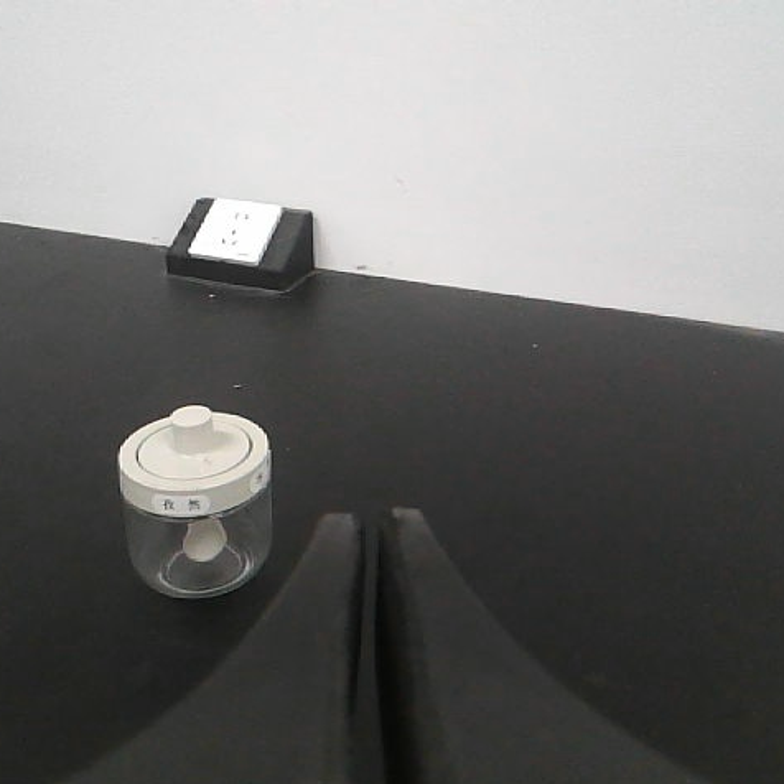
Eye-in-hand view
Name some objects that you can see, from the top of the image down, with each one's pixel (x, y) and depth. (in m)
1. black and white power socket: [226, 241]; 0.913 m
2. clear jar with white lid: [195, 481]; 0.416 m

